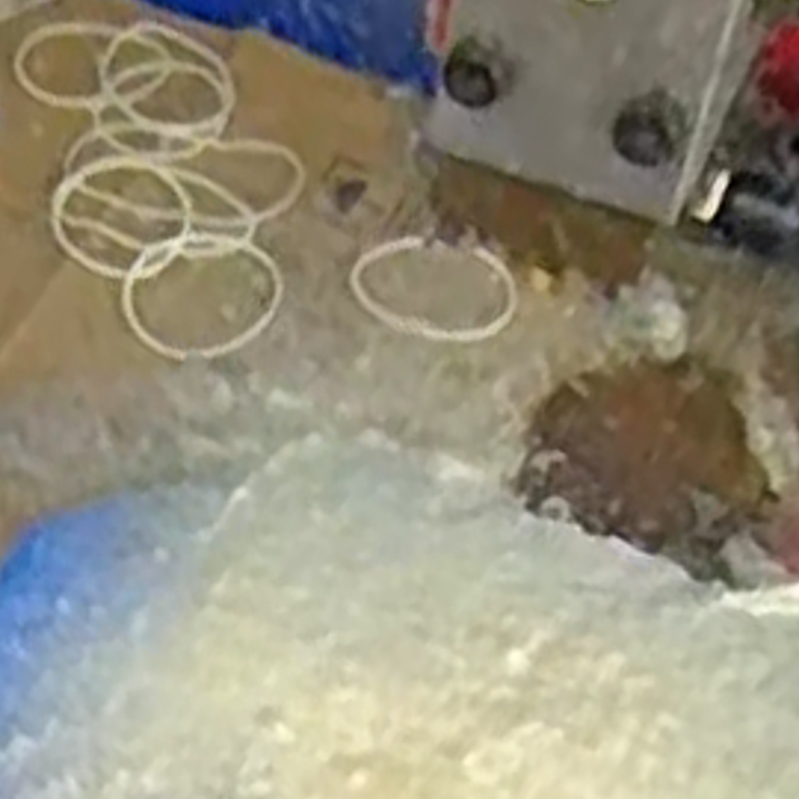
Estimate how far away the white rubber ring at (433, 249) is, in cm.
60.6
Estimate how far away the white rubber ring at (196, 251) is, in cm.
59.6
